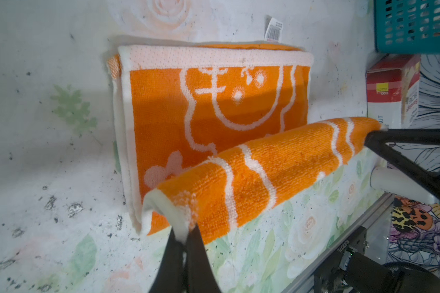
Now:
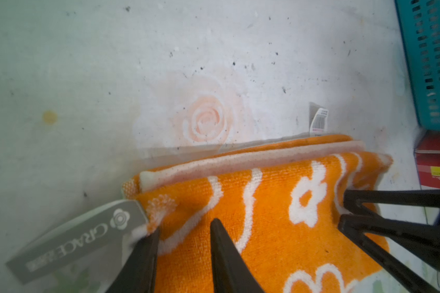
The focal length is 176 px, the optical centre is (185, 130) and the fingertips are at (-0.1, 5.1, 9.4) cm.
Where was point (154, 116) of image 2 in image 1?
out of view
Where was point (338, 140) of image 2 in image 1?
[289, 49]
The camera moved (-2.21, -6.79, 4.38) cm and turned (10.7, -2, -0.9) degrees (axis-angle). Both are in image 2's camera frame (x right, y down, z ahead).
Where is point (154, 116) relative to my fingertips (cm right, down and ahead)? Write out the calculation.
In image 1: out of view, so can't triangulate
Depth by eye: about 10.5 cm
Right of the camera = (x - centre x) * depth / focal length = (154 - 185) * 10.5 / 176 = -1.8 cm
Down from the camera = (y - centre y) * depth / focal length = (116 - 130) * 10.5 / 176 = -0.8 cm
From the fingertips = (right, down, depth) - fingertips = (-1.8, -0.8, 10.5) - (-0.1, 5.1, 9.4) = (-1.7, -5.9, 1.1) cm
Between the fingers? no
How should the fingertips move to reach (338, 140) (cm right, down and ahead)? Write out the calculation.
In image 1: (289, 49)
Lens distortion: small, but non-square pixels can throw off triangulation
Depth by eye: about 17.9 cm
Right of the camera: about 15.7 cm
Down from the camera: about 0.9 cm
From the fingertips = (right, down, depth) - fingertips = (15.7, 0.9, 17.9) - (-0.1, 5.1, 9.4) = (15.8, -4.2, 8.5) cm
Between the fingers? no
